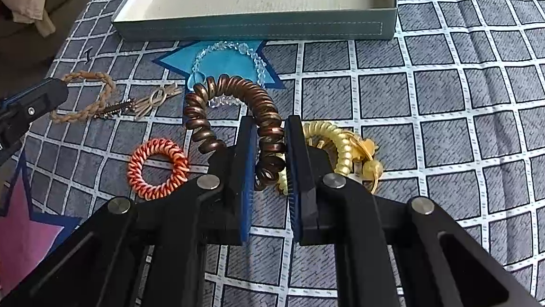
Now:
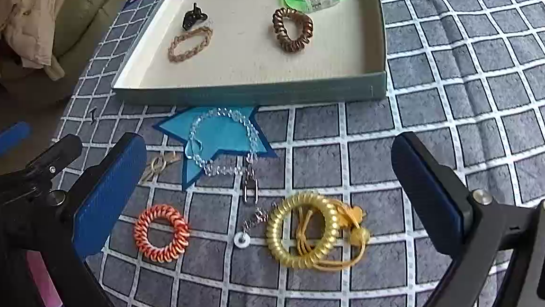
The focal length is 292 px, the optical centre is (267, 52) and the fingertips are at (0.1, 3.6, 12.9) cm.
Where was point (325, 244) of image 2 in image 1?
[339, 173]
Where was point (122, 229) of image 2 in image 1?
[114, 168]
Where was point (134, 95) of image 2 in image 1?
[134, 31]
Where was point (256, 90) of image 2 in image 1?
[265, 20]
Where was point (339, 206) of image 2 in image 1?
[351, 136]
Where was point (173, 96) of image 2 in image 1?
[175, 32]
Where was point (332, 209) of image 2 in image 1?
[344, 139]
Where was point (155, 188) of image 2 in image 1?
[153, 123]
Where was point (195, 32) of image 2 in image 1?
out of view
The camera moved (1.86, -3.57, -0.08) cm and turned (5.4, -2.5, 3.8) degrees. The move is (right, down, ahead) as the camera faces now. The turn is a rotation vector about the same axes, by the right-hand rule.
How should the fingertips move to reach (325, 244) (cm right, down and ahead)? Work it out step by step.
Match in image 1: (339, 173)
Lens distortion: too large to triangulate
Depth ≈ 15.2 cm
Right of the camera ≈ 3.6 cm
Down from the camera ≈ 12.1 cm
Offset = (right, down, depth) − fingertips = (3.6, 12.1, 15.2) − (0.1, 3.6, 12.9) = (3.5, 8.5, 2.3) cm
Between the fingers? no
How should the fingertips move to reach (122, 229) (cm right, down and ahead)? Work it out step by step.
Match in image 1: (114, 168)
Lens distortion: too large to triangulate
Depth ≈ 21.0 cm
Right of the camera ≈ -13.6 cm
Down from the camera ≈ 16.6 cm
Offset = (right, down, depth) − fingertips = (-13.6, 16.6, 21.0) − (0.1, 3.6, 12.9) = (-13.7, 13.0, 8.1) cm
Between the fingers? no
